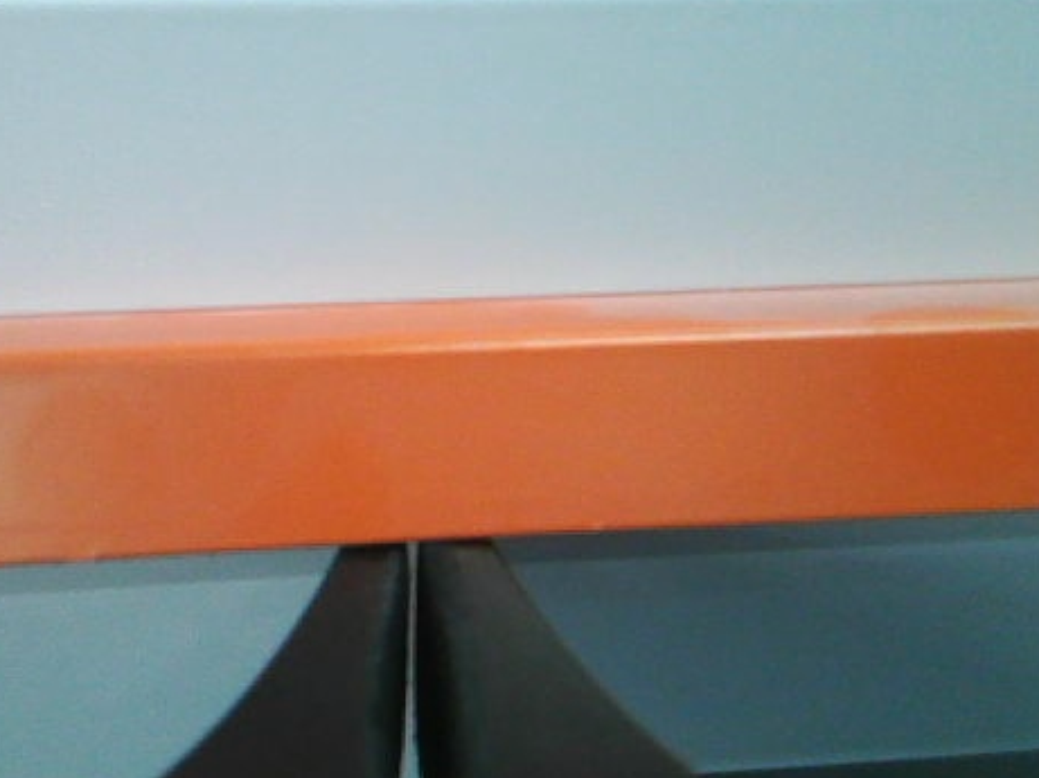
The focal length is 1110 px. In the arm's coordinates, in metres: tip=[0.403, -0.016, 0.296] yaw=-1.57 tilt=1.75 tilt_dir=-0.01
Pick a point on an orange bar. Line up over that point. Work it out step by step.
Orange bar: at (80, 436)
Going straight down, the gripper lands at: (413, 584)
Error right in the image ≈ -0.029 m
Error up in the image ≈ -0.018 m (measured parallel to the ground, though from here the point appears above the landing spot)
Image right, in the arm's axes = (cos(yaw), sin(yaw)) = (cos(-1.57), sin(-1.57)) = (0.001, -1.000)
Image up, in the arm's axes = (-sin(yaw), cos(yaw)) = (1.000, 0.001)
Move = error right · image right + error up · image up = -0.029 · (0.001, -1.000) + (-0.018) · (1.000, 0.001) = (-0.018, 0.029) m
Target = tip + move = (0.403, -0.016) + (-0.018, 0.029) = (0.385, 0.013) m
Distance to move = √((-0.018)² + 0.029²) = 0.034 m
Lined up before moving (within 0.02 m)? 0.034 ≥ 0.02, so no
